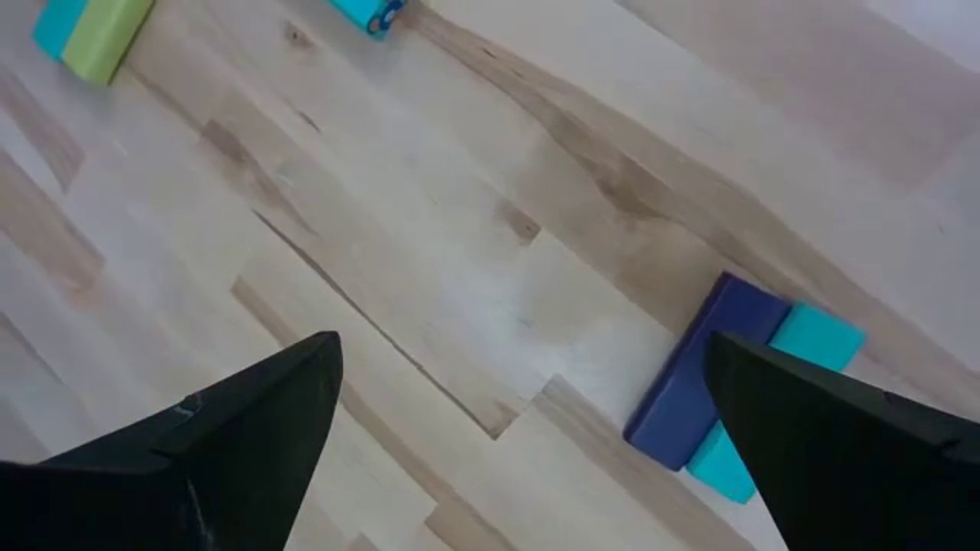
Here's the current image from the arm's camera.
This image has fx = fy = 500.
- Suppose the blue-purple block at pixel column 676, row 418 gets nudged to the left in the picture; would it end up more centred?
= yes
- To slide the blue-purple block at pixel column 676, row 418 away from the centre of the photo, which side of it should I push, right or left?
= left
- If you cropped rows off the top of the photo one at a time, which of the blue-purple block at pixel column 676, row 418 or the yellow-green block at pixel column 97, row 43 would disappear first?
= the yellow-green block
